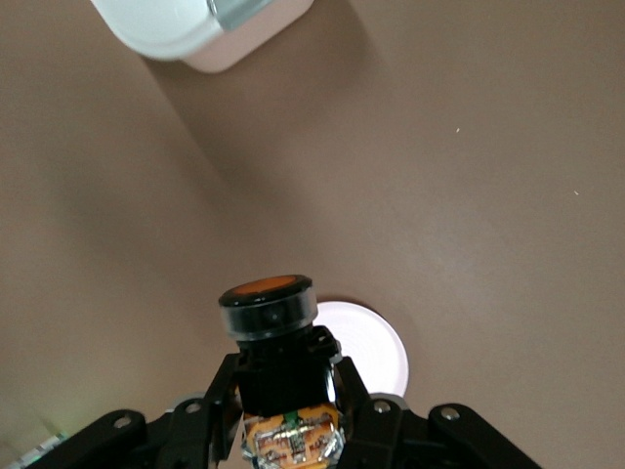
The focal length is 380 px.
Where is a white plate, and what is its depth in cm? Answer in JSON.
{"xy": [367, 337], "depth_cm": 50.0}
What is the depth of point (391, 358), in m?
0.50
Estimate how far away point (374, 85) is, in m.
0.47
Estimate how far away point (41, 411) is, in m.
0.55
